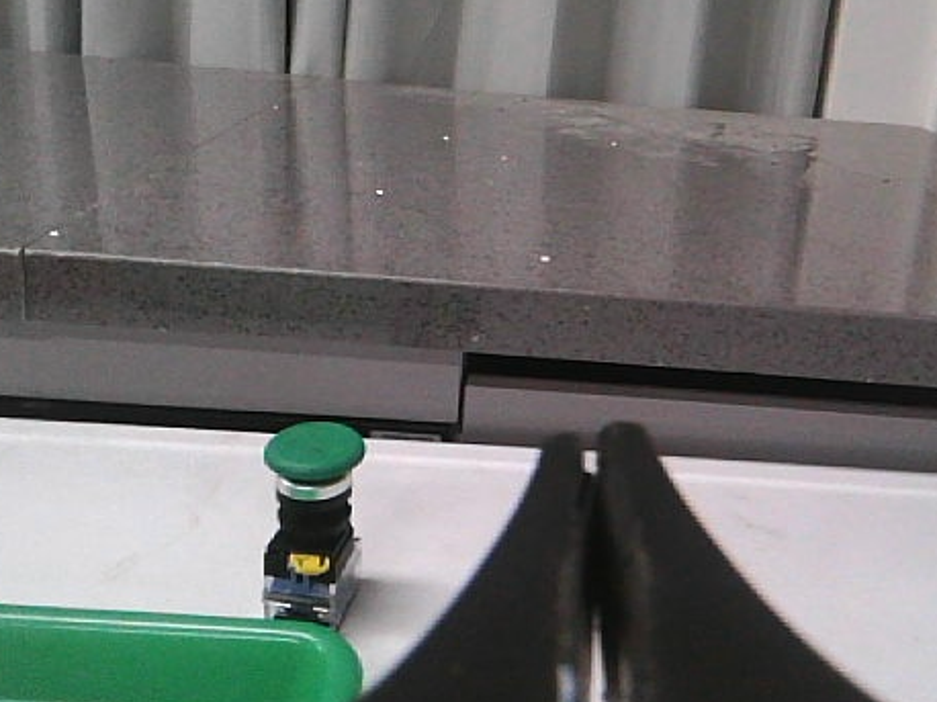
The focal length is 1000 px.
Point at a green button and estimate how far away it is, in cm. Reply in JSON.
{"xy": [316, 449], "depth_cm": 39.9}
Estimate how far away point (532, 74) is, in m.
1.141
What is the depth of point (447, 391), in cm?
56.4
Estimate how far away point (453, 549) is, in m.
0.472
